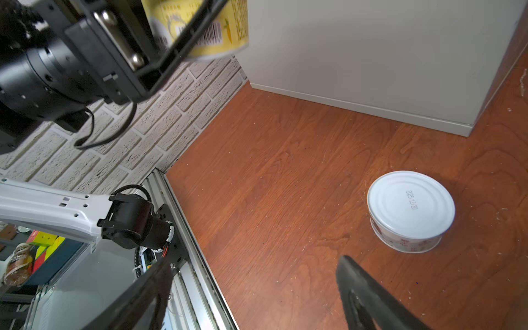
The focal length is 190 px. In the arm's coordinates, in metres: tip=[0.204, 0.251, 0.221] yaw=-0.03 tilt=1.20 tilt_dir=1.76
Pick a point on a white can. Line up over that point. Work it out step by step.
White can: pixel (411, 204)
Spot straight below the gripper: (334, 297)
Gap right in the picture ~ 0.114 m
Gap up in the picture ~ 0.070 m
Picture right, in the arm's axes = (cos(yaw), sin(yaw)) = (cos(-0.03), sin(-0.03)) = (1.000, -0.030)
Picture up, in the arm's axes = (-sin(yaw), cos(yaw)) = (0.030, 1.000)
Move = gap right * picture right + gap up * picture up = 0.114 * (1.000, -0.030) + 0.070 * (0.030, 1.000) = (0.116, 0.067) m
New position = tip + move = (0.204, 0.251) + (0.116, 0.067) = (0.320, 0.318) m
Distance to move = sqrt(0.116**2 + 0.067**2) = 0.134 m
Lined up before moving (within 0.02 m)? 0.134 >= 0.02, so no
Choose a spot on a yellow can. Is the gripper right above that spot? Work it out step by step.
Yellow can: pixel (224, 38)
Spot straight below the gripper: (334, 297)
Gap right in the picture ~ 0.012 m (as if seen from straight overhead; perspective puts the point's pixel left of the landing spot)
Gap up in the picture ~ 0.123 m
Picture right, in the arm's axes = (cos(yaw), sin(yaw)) = (cos(-0.03), sin(-0.03)) = (1.000, -0.030)
Picture up, in the arm's axes = (-sin(yaw), cos(yaw)) = (0.030, 1.000)
Move = gap right * picture right + gap up * picture up = 0.012 * (1.000, -0.030) + 0.123 * (0.030, 1.000) = (0.016, 0.123) m
New position = tip + move = (0.204, 0.251) + (0.016, 0.123) = (0.220, 0.374) m
Distance to move = sqrt(0.016**2 + 0.123**2) = 0.124 m
Lined up (within 0.02 m)? 0.124 >= 0.02, so no
